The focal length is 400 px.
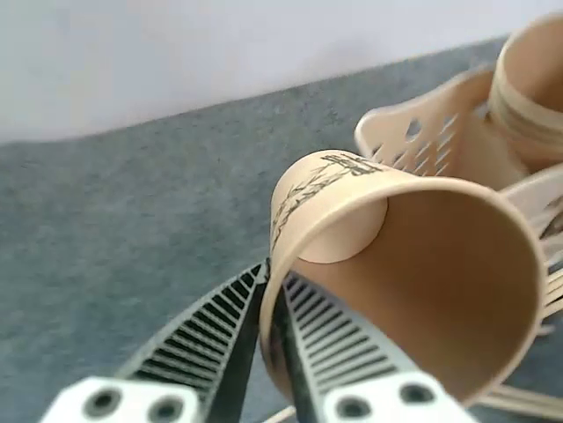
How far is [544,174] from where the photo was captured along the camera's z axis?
182 mm

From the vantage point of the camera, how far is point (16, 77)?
0.464 metres

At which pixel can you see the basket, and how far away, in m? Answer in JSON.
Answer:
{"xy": [440, 131], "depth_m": 0.249}

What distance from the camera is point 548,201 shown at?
0.213m

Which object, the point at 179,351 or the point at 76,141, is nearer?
the point at 179,351

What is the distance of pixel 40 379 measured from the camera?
1.179 ft

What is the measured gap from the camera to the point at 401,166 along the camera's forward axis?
267 millimetres

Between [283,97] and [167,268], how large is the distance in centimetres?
24.4

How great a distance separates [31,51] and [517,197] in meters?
0.492

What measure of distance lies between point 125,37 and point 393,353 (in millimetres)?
449

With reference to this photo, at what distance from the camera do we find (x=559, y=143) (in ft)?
0.598

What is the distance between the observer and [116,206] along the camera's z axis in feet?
1.485

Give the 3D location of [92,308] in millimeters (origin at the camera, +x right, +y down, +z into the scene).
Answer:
(-183, 95, 387)

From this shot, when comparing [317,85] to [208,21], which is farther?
[317,85]

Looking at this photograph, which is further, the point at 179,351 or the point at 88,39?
the point at 88,39

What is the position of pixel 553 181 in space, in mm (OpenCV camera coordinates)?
(131, -14, 191)

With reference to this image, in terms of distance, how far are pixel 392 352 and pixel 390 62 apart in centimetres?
44.6

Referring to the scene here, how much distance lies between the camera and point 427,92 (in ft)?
1.413

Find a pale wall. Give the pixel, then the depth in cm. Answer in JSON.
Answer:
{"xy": [175, 53], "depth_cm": 44.8}
